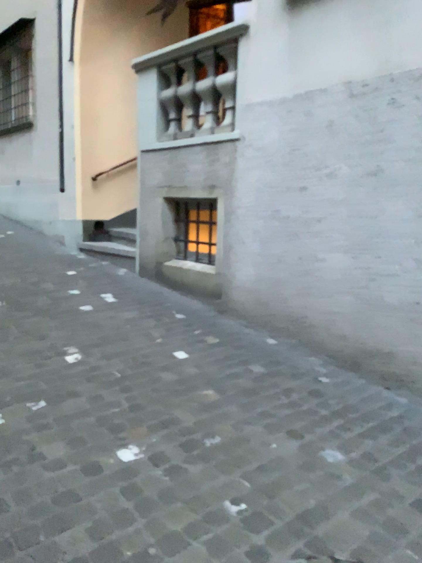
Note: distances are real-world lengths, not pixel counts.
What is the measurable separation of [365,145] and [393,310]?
112cm

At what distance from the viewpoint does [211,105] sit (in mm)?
4234

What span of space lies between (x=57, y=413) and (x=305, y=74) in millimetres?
2853

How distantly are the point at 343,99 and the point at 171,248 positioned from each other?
238cm

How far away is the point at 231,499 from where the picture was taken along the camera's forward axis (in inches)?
75.9

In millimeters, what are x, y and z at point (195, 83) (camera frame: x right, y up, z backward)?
(-139, 1826, -4371)

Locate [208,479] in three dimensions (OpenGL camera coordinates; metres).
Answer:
(-0.01, -0.91, -2.04)

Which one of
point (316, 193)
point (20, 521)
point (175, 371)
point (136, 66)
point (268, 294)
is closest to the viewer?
point (20, 521)

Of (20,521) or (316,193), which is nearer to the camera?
(20,521)

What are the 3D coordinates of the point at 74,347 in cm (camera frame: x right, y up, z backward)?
(-96, -51, -324)

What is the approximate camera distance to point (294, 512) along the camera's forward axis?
1.89 m

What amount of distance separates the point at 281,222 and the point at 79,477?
7.90ft

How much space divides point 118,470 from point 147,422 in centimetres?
41

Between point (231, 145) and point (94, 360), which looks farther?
point (231, 145)

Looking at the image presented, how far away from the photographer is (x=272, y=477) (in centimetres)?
209

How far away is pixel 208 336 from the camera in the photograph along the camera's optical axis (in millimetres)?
3680

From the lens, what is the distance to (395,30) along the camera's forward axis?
287 centimetres

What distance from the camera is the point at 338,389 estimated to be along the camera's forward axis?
3.01 m

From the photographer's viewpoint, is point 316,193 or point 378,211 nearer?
point 378,211

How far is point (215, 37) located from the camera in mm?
4051

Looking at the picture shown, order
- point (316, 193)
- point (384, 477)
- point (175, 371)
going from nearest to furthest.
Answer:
point (384, 477), point (175, 371), point (316, 193)

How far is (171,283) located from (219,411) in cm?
232

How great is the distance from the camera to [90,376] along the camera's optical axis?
9.39ft
